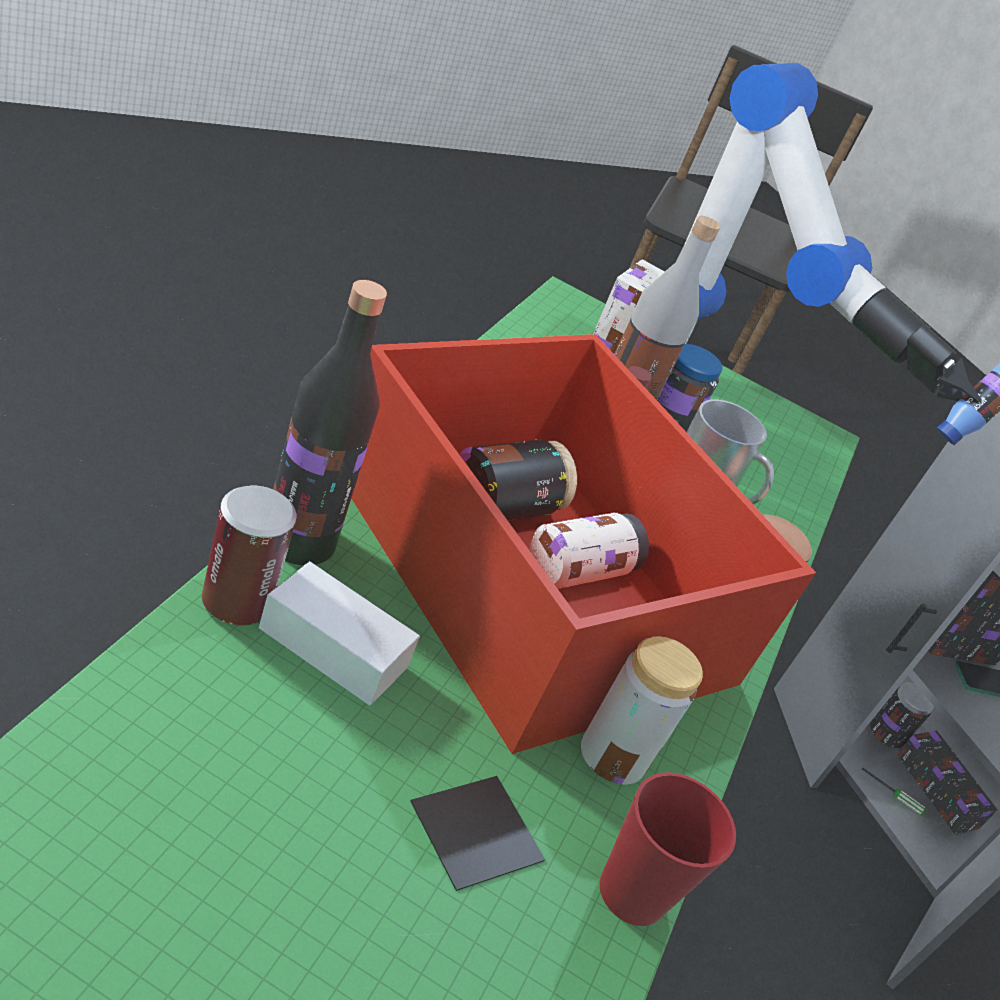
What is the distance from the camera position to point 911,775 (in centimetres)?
237.4

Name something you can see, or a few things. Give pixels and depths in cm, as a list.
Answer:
- cup (680, 830): 95.7 cm

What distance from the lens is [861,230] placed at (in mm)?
4563

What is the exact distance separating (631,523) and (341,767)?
0.443 meters

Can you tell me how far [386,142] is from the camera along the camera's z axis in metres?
4.017

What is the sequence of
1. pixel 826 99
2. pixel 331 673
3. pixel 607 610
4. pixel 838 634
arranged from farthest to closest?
pixel 826 99
pixel 838 634
pixel 607 610
pixel 331 673

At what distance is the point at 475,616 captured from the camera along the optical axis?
3.489ft

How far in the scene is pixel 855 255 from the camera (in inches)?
57.05

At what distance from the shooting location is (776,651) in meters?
1.272

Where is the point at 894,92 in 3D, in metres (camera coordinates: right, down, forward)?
(1.518, -1.568, 4.384)

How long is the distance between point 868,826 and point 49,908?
1818 mm

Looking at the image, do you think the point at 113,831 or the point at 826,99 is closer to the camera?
the point at 113,831

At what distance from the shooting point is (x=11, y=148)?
3.178 metres

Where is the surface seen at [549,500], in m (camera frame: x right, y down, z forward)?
(0.055, 0.001, 1.263)

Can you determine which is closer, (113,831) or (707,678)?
(113,831)

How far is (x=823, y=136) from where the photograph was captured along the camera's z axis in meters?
3.153

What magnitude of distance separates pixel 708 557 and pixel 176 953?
660 mm

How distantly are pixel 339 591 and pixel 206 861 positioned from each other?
0.924 feet
